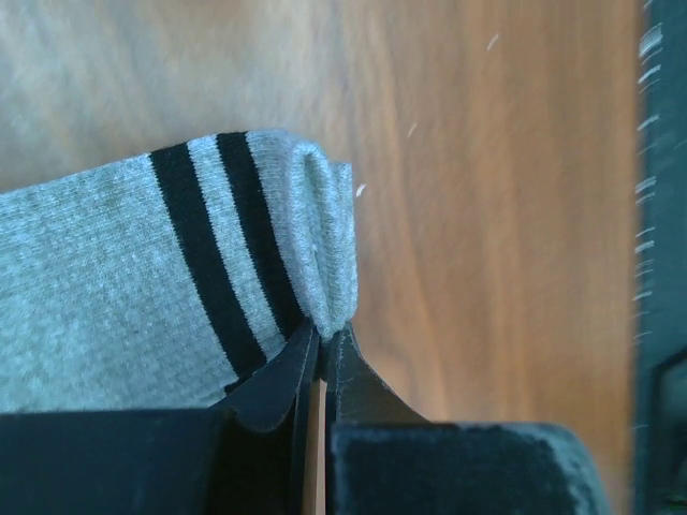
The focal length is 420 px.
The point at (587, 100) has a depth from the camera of 0.19 m.
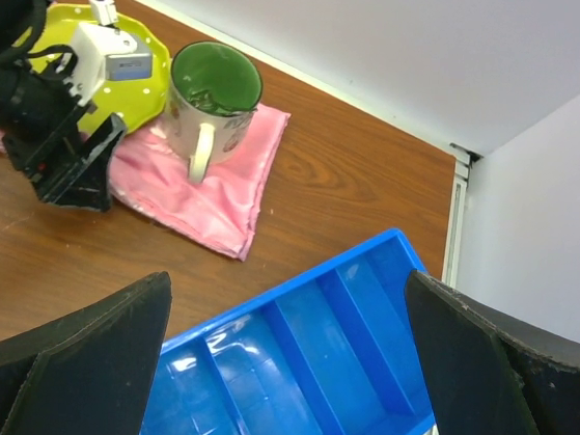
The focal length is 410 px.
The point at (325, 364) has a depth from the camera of 0.48 m.
